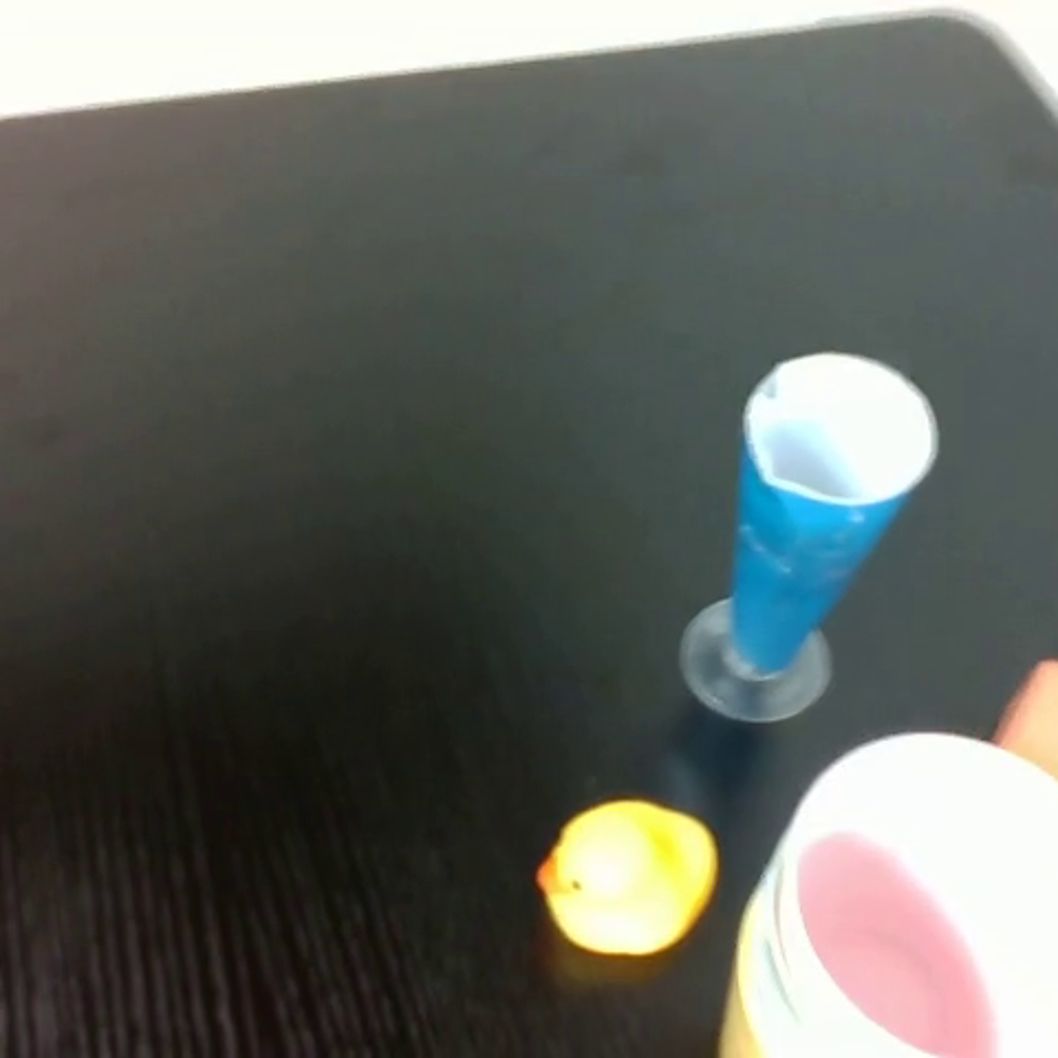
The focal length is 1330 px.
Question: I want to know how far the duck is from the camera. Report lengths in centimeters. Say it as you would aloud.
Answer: Forty centimetres.

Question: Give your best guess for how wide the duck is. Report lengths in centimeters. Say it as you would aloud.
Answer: Five centimetres.

